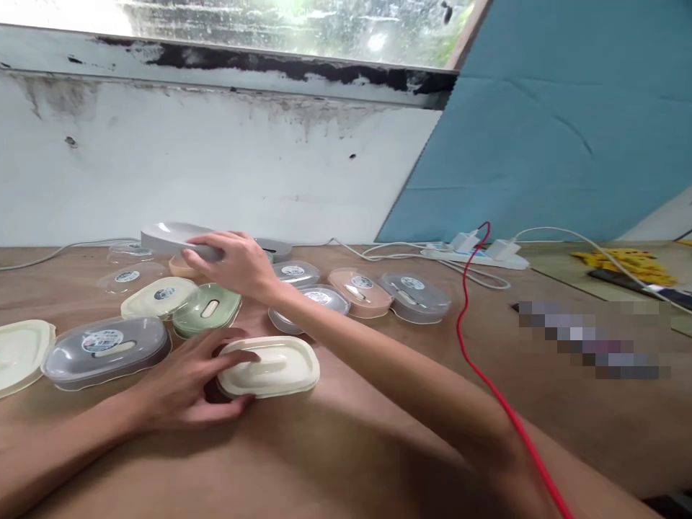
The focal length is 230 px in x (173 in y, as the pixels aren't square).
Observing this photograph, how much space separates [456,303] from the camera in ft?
1.77

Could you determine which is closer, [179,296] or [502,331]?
[179,296]

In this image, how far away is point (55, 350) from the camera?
18.4cm

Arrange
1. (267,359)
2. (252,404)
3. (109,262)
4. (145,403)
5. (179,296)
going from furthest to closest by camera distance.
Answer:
(109,262) > (179,296) > (267,359) > (252,404) > (145,403)

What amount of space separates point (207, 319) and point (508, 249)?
774 millimetres

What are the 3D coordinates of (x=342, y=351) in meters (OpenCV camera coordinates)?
(-0.005, 0.125, 0.248)

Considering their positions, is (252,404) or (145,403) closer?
(145,403)

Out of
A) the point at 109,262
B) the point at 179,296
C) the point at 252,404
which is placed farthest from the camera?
the point at 109,262

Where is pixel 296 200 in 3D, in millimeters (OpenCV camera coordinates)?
(-120, -194, 559)

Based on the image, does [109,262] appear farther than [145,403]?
Yes

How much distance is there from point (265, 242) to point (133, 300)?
0.35 meters

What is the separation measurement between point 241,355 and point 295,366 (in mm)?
85

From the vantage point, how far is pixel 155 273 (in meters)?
0.38

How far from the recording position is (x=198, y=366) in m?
0.21

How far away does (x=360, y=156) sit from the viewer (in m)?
0.56

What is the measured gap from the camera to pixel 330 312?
264 millimetres

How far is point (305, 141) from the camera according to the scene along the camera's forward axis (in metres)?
0.48

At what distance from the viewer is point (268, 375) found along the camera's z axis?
277mm

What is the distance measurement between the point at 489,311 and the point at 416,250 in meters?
0.28

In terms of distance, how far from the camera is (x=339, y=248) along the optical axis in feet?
2.28

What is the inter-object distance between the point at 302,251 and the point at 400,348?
43.9 cm

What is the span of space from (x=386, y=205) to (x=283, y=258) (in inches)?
13.11

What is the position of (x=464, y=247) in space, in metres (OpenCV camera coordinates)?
(0.292, -0.042, 0.763)
